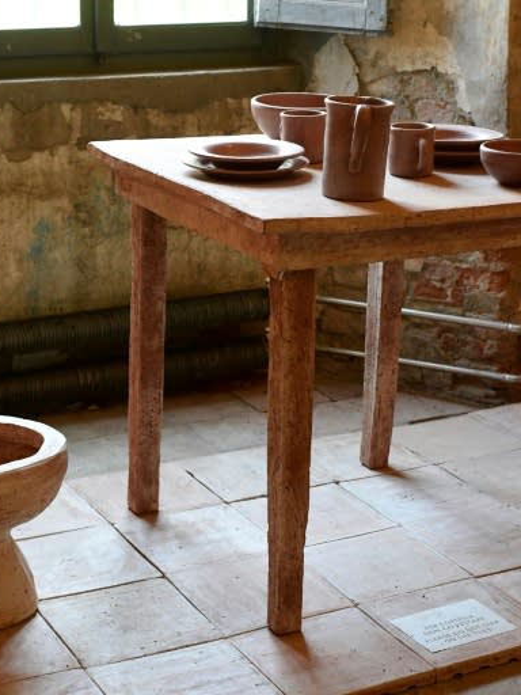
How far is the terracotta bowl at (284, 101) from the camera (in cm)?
369.0
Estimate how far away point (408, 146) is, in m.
3.314
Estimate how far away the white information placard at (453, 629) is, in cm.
321.3
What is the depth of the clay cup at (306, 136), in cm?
342.4
